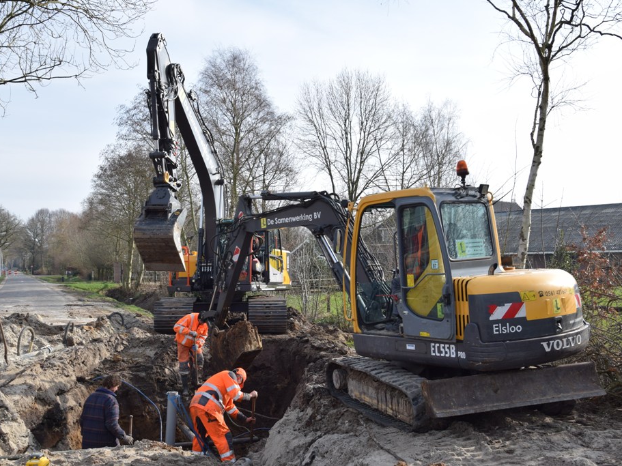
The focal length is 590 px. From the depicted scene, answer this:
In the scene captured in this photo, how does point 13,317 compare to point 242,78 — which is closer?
point 13,317

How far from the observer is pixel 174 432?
9.16 metres

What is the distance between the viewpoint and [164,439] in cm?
1115

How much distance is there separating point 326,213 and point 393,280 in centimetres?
213

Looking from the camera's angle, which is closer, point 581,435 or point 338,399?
point 581,435

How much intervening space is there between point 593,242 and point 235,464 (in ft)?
23.5

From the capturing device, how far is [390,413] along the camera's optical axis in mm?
6625

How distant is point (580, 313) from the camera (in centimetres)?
634

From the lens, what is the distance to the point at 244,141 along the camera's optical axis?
26.6m

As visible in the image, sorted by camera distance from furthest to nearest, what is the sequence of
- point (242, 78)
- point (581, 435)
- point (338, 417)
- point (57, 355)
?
point (242, 78), point (57, 355), point (338, 417), point (581, 435)

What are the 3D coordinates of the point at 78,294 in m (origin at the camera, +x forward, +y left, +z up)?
(37.33, 14.78, -3.90)

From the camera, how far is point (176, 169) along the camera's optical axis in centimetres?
1136

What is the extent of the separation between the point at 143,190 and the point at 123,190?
1.60 meters

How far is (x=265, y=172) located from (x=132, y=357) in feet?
49.9

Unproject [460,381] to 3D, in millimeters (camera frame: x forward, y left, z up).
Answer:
(6004, -1506, -1500)

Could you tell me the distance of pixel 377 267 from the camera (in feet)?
25.6

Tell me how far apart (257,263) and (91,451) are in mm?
7051

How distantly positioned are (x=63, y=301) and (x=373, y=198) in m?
26.8

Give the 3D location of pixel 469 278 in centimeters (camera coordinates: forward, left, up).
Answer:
(599, -159, -45)

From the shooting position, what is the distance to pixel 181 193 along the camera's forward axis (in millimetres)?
28816

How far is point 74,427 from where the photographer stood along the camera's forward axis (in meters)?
9.80

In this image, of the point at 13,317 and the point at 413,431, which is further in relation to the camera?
the point at 13,317

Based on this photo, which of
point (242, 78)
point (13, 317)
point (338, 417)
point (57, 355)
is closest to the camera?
point (338, 417)
